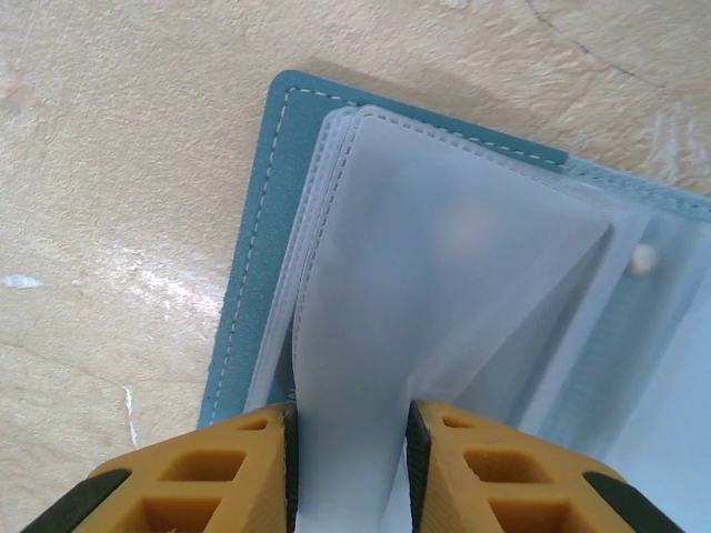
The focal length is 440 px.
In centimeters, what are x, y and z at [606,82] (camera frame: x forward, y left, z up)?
(8.4, -4.9, 3.5)

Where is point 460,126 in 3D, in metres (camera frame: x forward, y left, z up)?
(0.086, -0.021, 0.027)

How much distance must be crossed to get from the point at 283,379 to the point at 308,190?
0.042 meters

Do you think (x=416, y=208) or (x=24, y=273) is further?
(x=24, y=273)

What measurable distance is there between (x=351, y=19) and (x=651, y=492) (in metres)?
0.120

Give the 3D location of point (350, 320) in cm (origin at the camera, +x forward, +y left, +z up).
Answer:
(8.9, 0.0, -1.2)

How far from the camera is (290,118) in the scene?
87 millimetres

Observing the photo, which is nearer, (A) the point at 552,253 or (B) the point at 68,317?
(A) the point at 552,253

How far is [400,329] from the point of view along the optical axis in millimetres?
89

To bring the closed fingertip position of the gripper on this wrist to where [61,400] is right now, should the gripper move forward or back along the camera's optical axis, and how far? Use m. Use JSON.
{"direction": "forward", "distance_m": 0.018}

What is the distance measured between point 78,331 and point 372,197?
0.080 m

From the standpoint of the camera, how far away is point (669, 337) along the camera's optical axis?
0.088m

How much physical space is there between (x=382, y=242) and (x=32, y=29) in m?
0.085

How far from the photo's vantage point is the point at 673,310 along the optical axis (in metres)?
0.087

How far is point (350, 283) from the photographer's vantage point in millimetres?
88

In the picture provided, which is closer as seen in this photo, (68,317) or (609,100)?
(609,100)

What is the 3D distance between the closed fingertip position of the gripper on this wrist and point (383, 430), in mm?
6

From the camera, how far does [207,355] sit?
0.106 m

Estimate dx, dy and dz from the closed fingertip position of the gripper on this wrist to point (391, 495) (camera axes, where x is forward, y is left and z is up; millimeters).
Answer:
(5, -8, -19)

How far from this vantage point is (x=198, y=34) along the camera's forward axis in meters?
0.088

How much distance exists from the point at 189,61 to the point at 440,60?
0.051 m

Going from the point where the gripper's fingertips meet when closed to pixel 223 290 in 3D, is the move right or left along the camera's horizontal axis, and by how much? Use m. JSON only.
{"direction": "left", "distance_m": 0.031}

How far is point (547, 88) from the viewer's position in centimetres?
8.5

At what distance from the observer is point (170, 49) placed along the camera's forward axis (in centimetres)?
8.9
